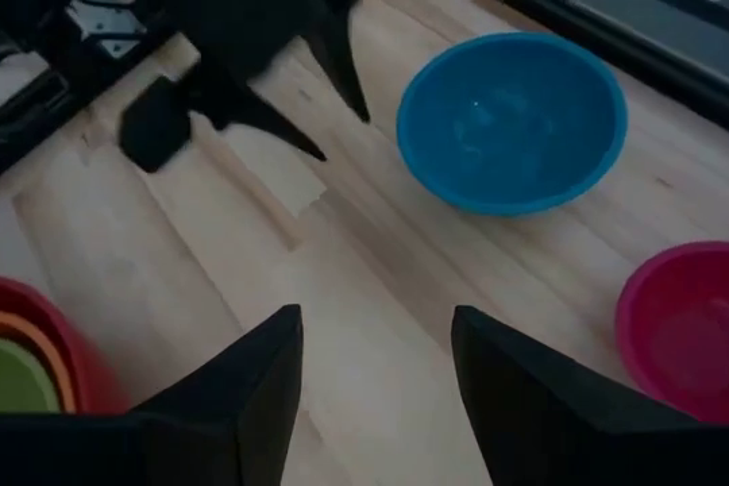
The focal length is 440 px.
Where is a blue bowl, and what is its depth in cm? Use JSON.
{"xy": [512, 115], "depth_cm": 35.6}
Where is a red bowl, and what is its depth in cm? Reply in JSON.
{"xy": [689, 312], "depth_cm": 28.7}
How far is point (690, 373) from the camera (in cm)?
27.8
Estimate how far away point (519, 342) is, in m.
0.08
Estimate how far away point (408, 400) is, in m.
0.32
